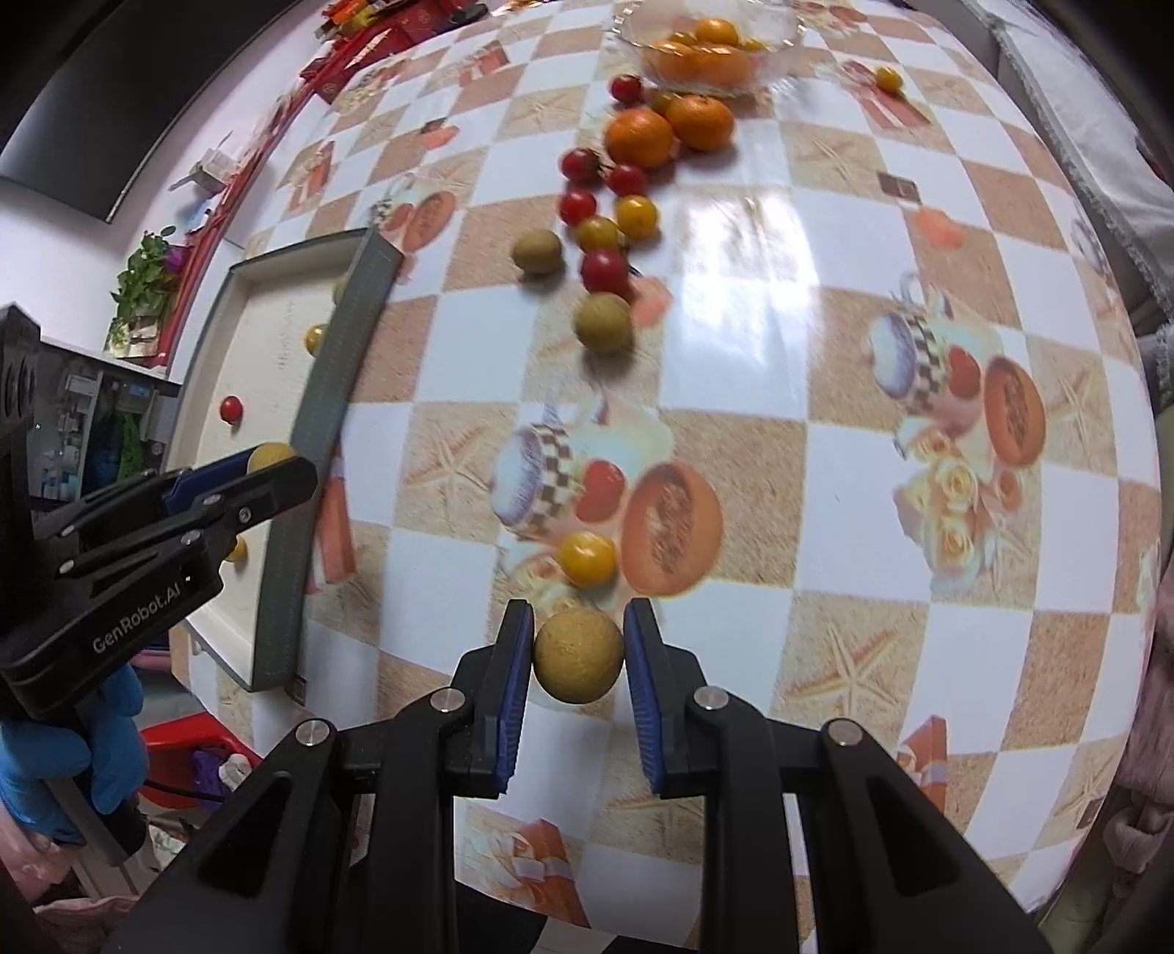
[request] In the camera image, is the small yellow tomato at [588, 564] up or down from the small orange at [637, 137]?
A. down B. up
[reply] A. down
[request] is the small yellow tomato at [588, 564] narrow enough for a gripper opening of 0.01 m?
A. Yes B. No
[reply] B. No
